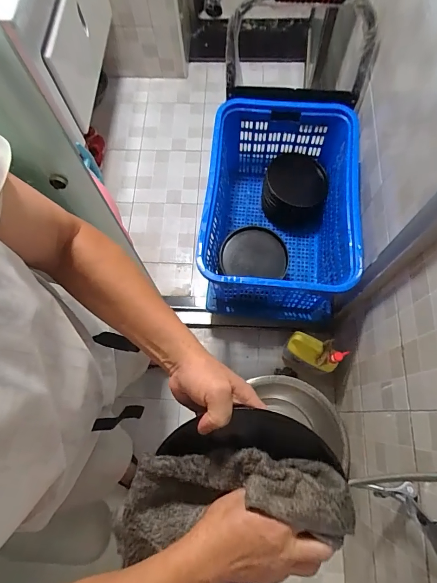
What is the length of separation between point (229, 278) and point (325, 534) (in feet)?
2.196

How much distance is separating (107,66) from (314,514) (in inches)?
77.87

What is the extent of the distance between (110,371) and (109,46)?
1623 millimetres

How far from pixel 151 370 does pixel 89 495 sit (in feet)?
2.113

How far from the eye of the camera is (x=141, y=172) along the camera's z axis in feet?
5.272

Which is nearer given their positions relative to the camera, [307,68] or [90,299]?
[90,299]

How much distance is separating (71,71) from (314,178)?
103.9cm

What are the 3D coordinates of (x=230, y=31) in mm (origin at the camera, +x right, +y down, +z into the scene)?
(38, -798, 1089)

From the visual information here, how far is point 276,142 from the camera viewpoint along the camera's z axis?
128.4cm

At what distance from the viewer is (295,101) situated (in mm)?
1141

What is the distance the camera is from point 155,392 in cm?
139.5

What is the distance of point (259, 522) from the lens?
1.200ft

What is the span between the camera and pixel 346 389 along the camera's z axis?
1199 millimetres

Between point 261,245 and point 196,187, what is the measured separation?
53.2cm

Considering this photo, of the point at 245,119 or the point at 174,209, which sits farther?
the point at 174,209

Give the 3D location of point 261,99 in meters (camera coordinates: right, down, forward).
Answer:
(0.139, -0.613, 1.133)

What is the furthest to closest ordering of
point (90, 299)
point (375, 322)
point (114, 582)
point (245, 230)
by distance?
1. point (245, 230)
2. point (375, 322)
3. point (90, 299)
4. point (114, 582)

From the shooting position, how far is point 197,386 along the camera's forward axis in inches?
15.63

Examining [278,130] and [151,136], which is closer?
[278,130]

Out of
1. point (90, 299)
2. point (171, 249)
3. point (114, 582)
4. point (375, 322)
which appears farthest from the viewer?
point (171, 249)

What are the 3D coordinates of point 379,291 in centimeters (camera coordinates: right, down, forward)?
(43.9, 0.1, 96.7)

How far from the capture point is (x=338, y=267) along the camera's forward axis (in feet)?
3.742

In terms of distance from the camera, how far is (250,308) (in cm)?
126.5
